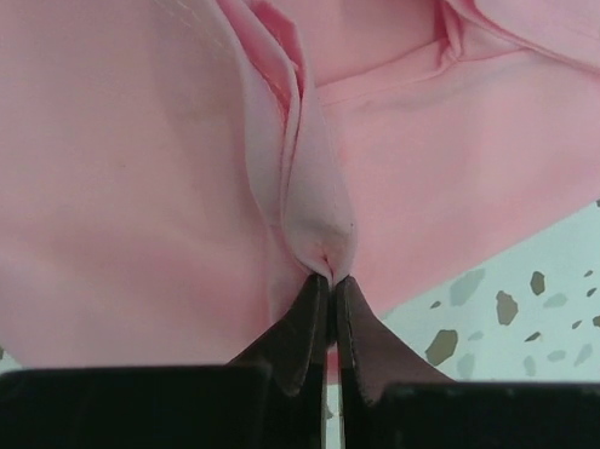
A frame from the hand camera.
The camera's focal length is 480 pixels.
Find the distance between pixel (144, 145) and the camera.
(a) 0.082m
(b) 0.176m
(b)
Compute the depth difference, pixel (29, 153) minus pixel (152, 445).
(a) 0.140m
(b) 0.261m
(a)
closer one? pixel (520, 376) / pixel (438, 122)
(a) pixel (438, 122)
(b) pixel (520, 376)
(b)
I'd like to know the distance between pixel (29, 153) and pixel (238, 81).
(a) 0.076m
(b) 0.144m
(a)
